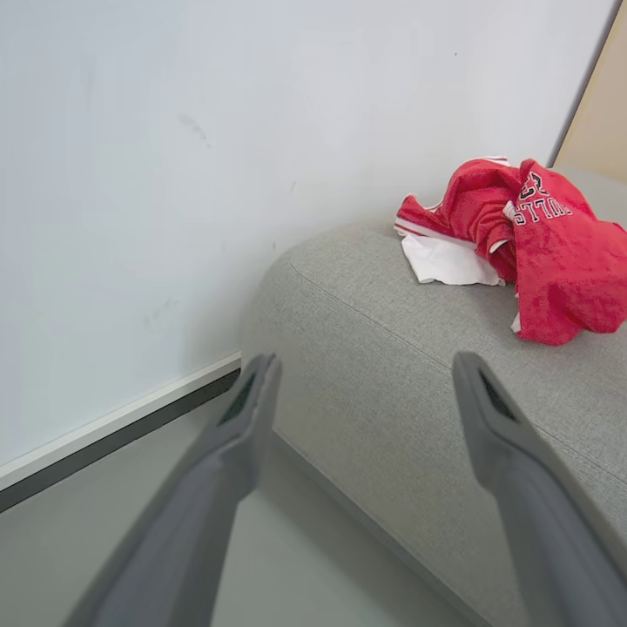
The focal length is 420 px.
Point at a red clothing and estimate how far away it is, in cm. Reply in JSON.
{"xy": [585, 271], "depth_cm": 36.8}
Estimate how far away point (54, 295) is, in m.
0.45
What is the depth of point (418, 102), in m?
0.77
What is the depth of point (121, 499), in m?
0.57
